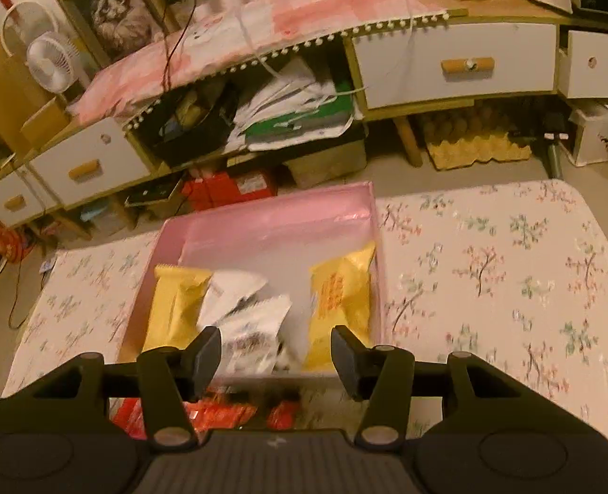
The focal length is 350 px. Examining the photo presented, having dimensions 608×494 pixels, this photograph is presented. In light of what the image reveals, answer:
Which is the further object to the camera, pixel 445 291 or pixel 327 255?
pixel 327 255

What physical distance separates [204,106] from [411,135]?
49.7 centimetres

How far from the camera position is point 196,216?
413mm

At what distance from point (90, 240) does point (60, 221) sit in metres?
0.14

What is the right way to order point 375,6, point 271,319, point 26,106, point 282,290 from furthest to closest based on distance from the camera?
point 26,106, point 375,6, point 282,290, point 271,319

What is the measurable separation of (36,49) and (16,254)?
986 mm

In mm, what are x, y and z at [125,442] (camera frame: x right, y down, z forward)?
(-30, 34, 49)

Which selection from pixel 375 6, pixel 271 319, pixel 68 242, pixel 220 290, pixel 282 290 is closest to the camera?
pixel 271 319

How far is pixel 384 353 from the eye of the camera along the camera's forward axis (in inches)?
3.71

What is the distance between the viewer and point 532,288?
27.7cm

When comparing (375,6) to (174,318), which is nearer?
(174,318)

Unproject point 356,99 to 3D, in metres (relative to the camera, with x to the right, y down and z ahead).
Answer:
(0.120, -0.326, 0.727)

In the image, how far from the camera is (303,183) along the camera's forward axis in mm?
925

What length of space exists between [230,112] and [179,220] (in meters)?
0.47

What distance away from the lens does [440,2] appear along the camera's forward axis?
554 millimetres

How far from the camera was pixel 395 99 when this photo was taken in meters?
0.69

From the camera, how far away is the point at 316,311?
279 millimetres

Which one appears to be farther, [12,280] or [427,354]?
[12,280]

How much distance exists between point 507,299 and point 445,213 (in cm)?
12.0

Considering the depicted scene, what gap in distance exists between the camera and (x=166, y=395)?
0.07 meters

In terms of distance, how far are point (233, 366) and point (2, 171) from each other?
43.70 inches

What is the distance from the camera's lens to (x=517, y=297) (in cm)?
27.8

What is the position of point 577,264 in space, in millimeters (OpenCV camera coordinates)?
(276, 16, 274)
